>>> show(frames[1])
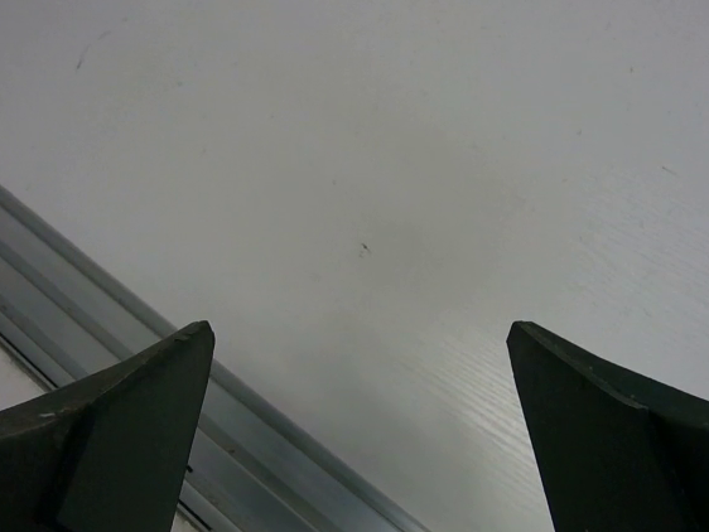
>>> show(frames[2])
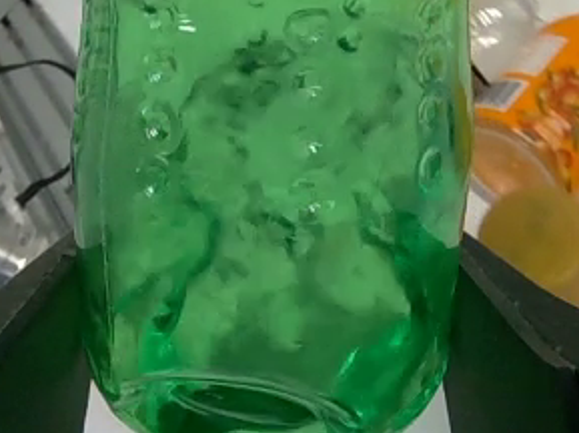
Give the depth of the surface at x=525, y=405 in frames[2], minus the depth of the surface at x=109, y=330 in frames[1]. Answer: -24.8 centimeters.
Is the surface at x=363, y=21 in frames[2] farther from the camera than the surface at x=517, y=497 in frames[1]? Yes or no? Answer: No.
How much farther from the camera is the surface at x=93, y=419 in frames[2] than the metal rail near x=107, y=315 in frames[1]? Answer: 12.1 centimeters.
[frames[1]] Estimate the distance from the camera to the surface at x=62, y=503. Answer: 7.9 centimeters.
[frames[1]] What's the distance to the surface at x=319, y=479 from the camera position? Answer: 29.2 centimeters.
